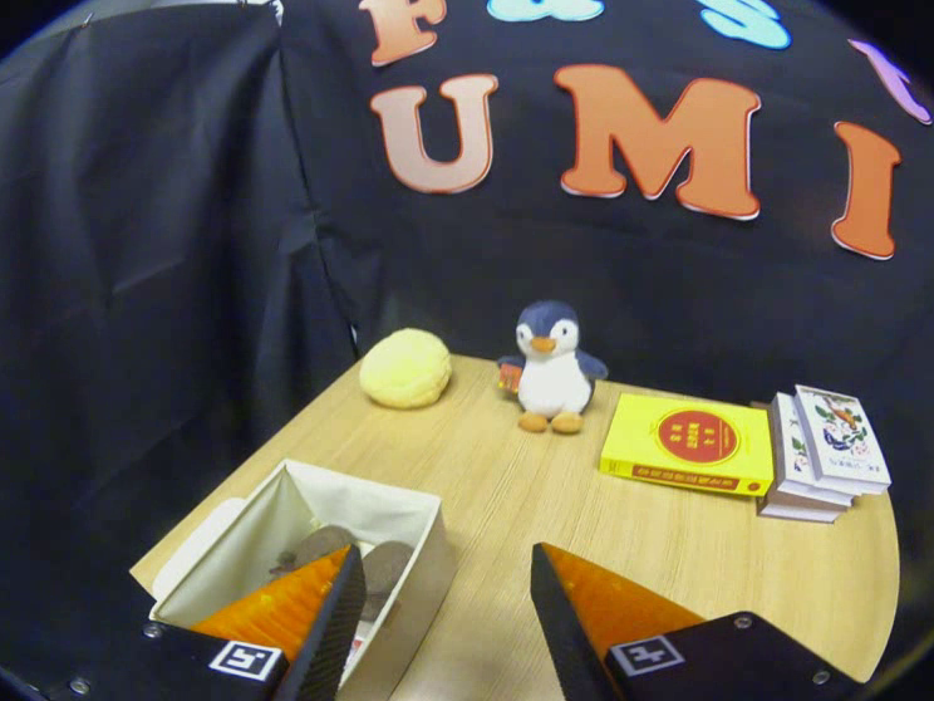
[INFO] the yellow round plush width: 16 centimeters
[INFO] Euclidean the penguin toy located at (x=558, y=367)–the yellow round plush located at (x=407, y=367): 26 centimeters
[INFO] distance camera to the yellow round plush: 72 centimeters
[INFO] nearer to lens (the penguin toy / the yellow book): the yellow book
